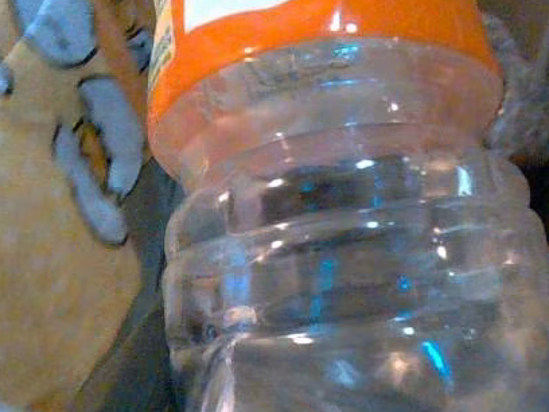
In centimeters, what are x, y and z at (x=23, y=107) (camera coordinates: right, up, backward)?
(-19.5, 7.6, -45.0)

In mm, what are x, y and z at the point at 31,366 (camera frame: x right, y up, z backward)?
(-173, -115, -395)

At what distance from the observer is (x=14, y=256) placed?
1.302ft

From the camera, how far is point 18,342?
15.22 inches

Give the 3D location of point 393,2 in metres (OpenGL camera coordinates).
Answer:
(0.015, 0.025, -0.069)

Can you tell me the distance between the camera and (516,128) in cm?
73.5

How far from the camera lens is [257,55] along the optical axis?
71 mm

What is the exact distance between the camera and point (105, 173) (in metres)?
0.590

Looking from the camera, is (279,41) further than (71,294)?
No

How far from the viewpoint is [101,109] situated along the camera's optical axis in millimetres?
591

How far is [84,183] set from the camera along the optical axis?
50.2cm

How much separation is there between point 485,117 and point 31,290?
39.3 centimetres

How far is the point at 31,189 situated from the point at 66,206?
38 mm

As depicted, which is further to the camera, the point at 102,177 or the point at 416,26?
the point at 102,177

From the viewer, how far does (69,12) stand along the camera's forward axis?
0.569 meters

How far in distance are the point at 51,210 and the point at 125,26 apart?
0.338 metres

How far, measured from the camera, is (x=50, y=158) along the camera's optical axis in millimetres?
460

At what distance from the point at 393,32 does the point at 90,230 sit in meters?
0.448

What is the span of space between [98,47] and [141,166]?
13.4 cm

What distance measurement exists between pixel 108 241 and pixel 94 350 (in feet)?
0.314
